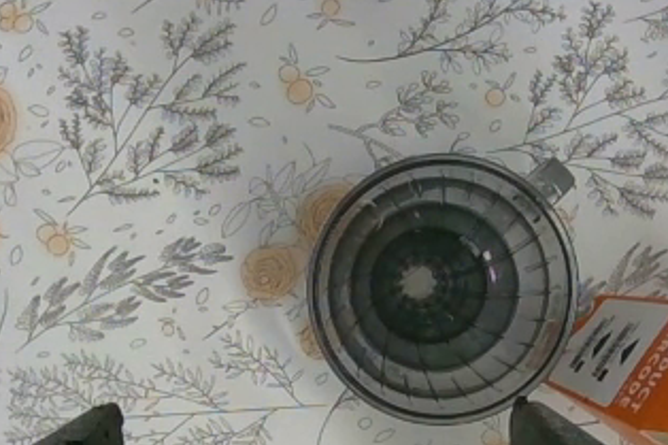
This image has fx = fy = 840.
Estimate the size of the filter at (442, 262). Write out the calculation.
Physical size: about 10.4 cm
Endpoints: (442, 156), (442, 422)
Size in pixels = 422 - 156 = 266 px
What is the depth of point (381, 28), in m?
0.398
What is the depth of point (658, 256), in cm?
40.5
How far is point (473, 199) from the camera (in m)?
0.341
